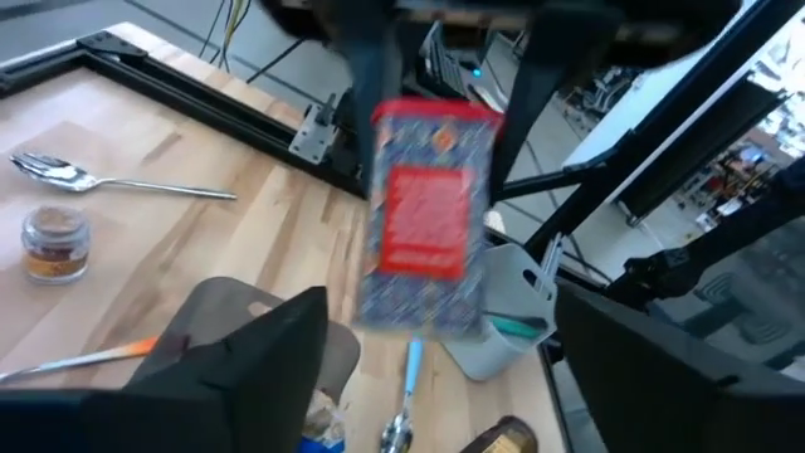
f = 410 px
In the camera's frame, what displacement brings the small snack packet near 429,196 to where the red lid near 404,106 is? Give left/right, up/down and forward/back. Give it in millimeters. Left 8 mm / up 32 mm / forward 3 mm
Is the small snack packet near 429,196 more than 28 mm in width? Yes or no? Yes
